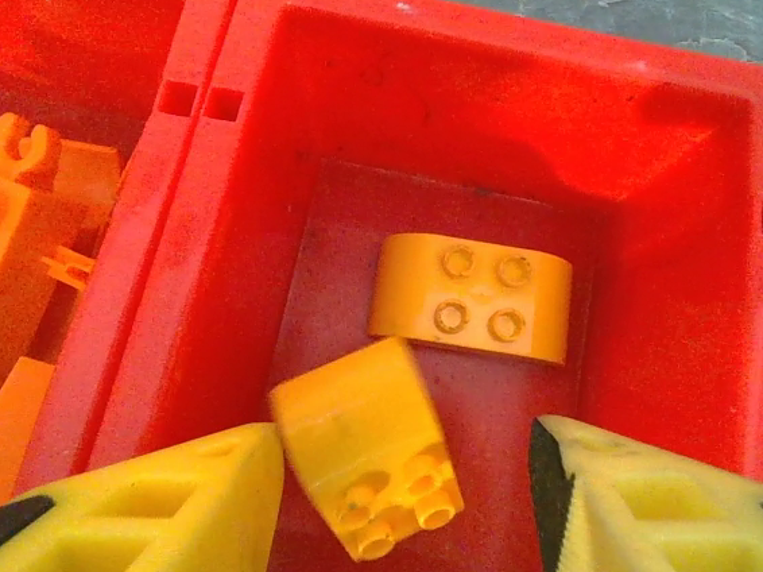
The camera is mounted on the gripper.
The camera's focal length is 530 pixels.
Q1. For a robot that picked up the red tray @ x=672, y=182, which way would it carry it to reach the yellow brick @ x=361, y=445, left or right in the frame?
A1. left

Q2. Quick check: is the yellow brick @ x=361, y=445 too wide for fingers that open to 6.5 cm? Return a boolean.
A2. false

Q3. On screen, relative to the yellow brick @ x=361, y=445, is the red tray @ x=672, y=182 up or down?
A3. up

